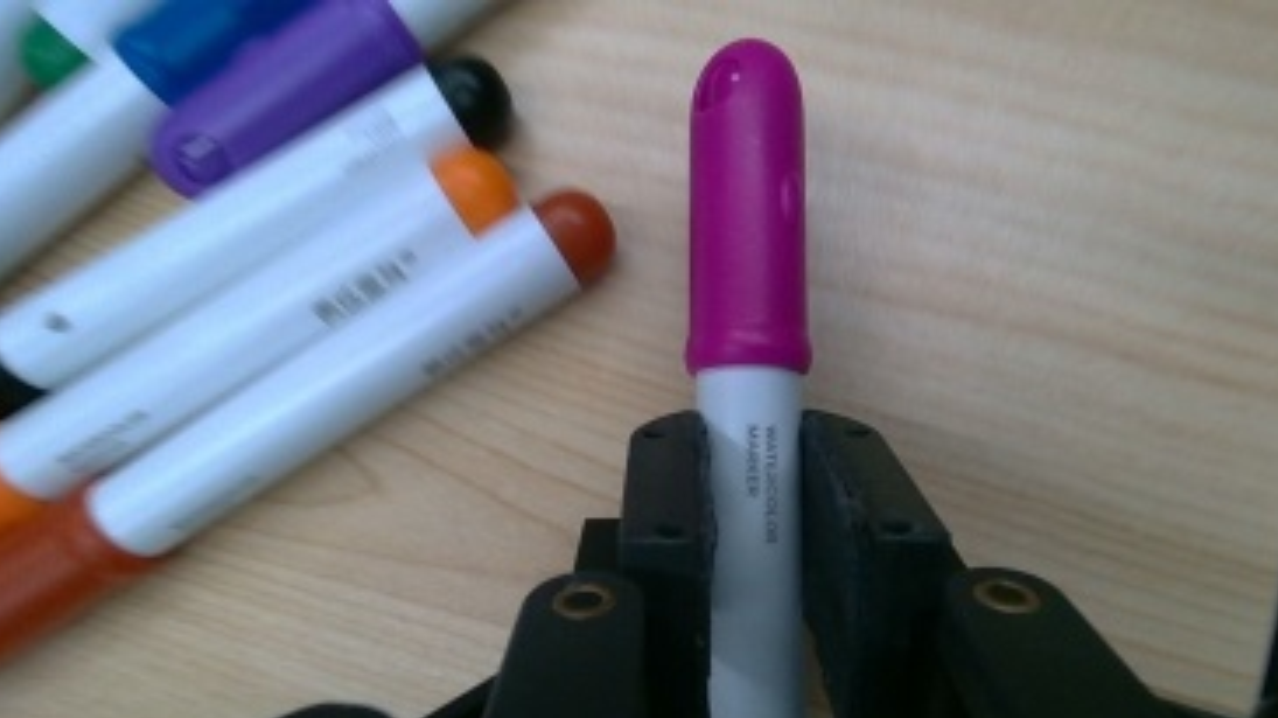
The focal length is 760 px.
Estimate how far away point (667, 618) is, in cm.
7.4
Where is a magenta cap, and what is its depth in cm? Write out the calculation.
Position in the image: (744, 330)
Edge pixels: (691, 206), (803, 206)
Size in pixels = 803 - 691 = 112 px
Physical size ~ 1.4 cm
Distance from the camera = focal length * physical size / size in pixels = 760 * 1.4 / 112 = 9.5 cm
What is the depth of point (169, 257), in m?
0.122
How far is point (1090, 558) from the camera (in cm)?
11.8
